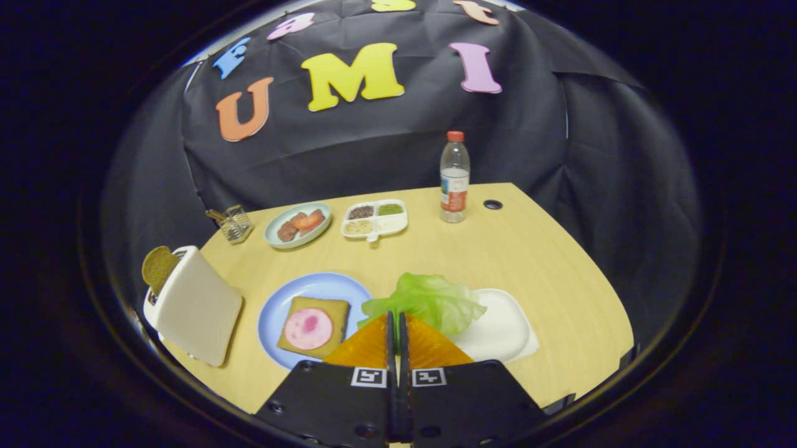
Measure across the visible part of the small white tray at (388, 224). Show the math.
Actual size ~ 16.9 cm
Edges: (340, 225), (407, 217)
Apparent size = sqrt((407 - 340)**2 + (225 - 217)**2) = 67 px
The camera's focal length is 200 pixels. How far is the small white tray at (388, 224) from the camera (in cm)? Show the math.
Distance = focal length * actual size / apparent size = 200 * 16.9 / 67 = 50.4 cm
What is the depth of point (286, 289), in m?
0.301
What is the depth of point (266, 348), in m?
0.184
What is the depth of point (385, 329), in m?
0.112
